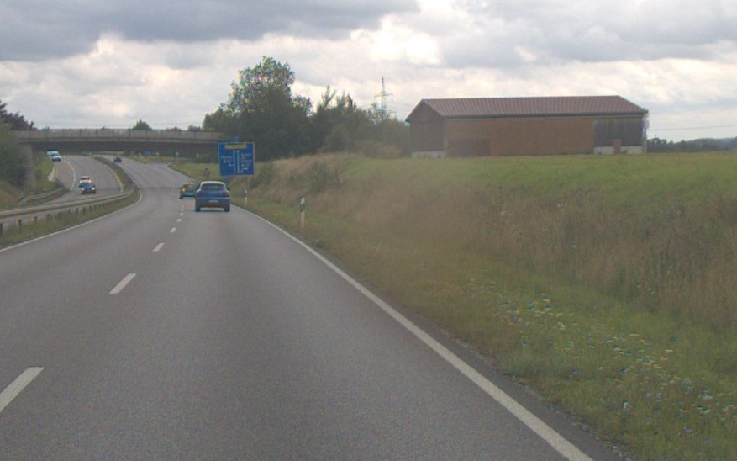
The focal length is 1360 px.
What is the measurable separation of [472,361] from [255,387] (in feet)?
8.18

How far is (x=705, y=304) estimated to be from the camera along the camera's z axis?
55.7 feet

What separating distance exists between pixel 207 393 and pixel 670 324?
7.94m

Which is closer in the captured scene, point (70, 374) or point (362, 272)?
point (70, 374)

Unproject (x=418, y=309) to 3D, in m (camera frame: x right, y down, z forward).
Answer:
(0.62, 0.93, 17.01)

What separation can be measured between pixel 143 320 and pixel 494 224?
59.9 feet

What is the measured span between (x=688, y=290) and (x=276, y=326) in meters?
6.07

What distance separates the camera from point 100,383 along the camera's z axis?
1048 centimetres

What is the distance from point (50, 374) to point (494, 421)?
3838mm

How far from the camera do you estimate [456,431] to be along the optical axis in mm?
8627

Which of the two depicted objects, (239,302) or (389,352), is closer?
(389,352)

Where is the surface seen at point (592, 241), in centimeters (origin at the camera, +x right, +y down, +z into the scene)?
(393, 18, 2439)

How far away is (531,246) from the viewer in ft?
86.2

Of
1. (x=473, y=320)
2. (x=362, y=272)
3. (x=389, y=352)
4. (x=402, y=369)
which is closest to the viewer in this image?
(x=402, y=369)

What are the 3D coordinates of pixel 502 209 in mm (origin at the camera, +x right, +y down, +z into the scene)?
(3211, -471, 32981)

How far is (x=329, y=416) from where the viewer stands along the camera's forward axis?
907 centimetres

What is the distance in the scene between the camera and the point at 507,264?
26.6 metres

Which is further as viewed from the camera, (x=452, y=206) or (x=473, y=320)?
(x=452, y=206)

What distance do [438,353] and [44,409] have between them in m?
4.28

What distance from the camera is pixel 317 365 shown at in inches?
457

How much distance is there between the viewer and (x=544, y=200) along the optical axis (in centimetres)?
3094

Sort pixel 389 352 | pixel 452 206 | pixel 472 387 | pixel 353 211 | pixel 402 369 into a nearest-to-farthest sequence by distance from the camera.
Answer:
pixel 472 387 → pixel 402 369 → pixel 389 352 → pixel 452 206 → pixel 353 211

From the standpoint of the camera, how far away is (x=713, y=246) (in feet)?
63.6
